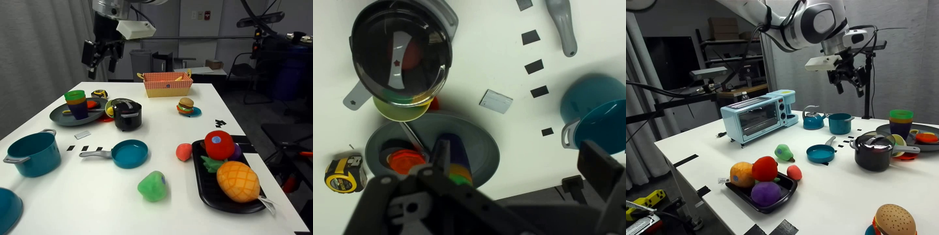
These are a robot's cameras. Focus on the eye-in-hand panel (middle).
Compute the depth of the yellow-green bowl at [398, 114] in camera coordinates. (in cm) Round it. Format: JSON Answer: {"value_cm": 34}
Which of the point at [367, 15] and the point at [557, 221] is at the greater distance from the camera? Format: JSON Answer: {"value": "point at [367, 15]"}
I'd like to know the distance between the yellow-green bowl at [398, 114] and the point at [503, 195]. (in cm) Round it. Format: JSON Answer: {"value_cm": 39}
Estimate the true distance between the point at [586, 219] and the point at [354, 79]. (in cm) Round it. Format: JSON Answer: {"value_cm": 39}
